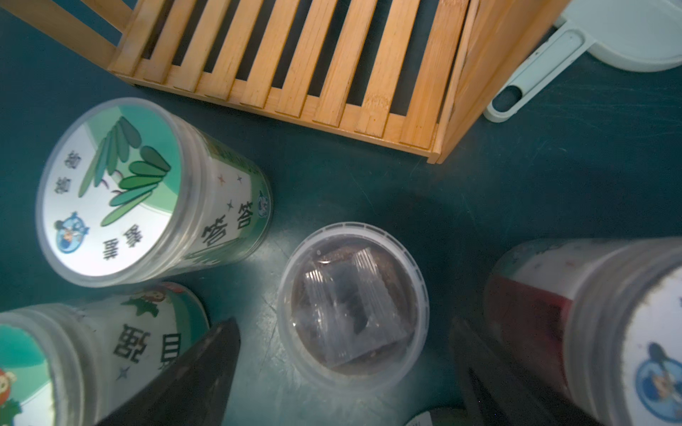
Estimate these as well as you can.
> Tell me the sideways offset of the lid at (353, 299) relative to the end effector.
right 0.005 m
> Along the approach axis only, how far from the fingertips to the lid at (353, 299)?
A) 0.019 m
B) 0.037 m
A
